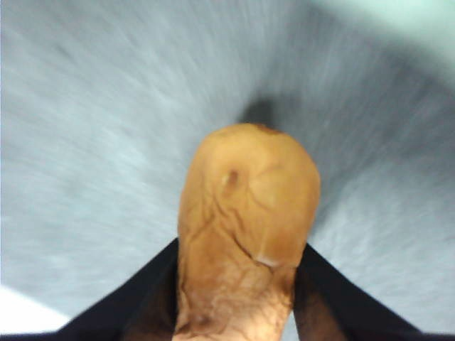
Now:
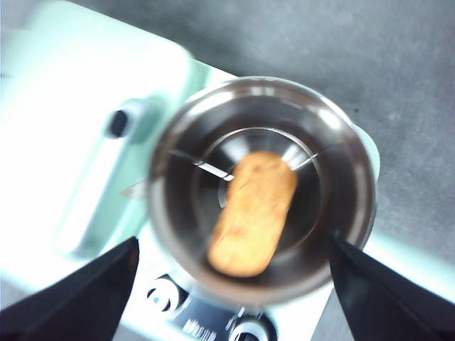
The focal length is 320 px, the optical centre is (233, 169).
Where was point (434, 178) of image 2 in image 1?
out of view
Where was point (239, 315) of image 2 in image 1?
out of view
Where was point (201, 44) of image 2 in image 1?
out of view
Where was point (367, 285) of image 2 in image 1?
on the gripper
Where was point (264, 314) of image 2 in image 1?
out of view
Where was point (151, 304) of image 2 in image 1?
out of view
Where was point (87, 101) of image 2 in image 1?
out of view
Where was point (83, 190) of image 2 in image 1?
out of view
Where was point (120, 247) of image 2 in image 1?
on the gripper
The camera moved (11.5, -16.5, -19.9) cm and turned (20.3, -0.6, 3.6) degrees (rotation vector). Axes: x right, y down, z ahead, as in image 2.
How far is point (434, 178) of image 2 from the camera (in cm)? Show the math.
Match in image 1: out of view, so can't triangulate
Depth by eye ≈ 33.4 cm
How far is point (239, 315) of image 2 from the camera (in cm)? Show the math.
Match in image 1: out of view, so can't triangulate
Depth by eye ≈ 28.3 cm
